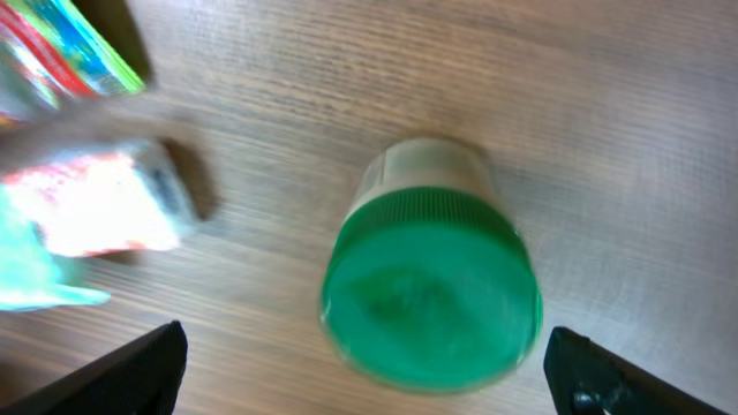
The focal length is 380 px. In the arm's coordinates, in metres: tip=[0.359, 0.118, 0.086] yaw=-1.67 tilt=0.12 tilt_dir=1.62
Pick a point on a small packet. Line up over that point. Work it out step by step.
Small packet: at (104, 200)
Going straight down, the gripper lands at: (368, 321)
Offset right in the picture ≈ -0.135 m
Offset up in the picture ≈ -0.001 m
Picture right, in the arm's axes = (cos(yaw), sin(yaw)) = (cos(-1.67), sin(-1.67)) = (-0.099, -0.995)
Picture up, in the arm's axes = (-sin(yaw), cos(yaw)) = (0.995, -0.099)
Move = offset right × picture right + offset up × picture up = -0.135 × (-0.099, -0.995) + (-0.001) × (0.995, -0.099) = (0.012, 0.134) m
Goal = tip + move = (0.359, 0.118) + (0.012, 0.134) = (0.371, 0.252) m
Length of the move = √(0.012² + 0.134²) = 0.135 m
Already lined up (within 0.02 m)? 0.135 ≥ 0.02, so no
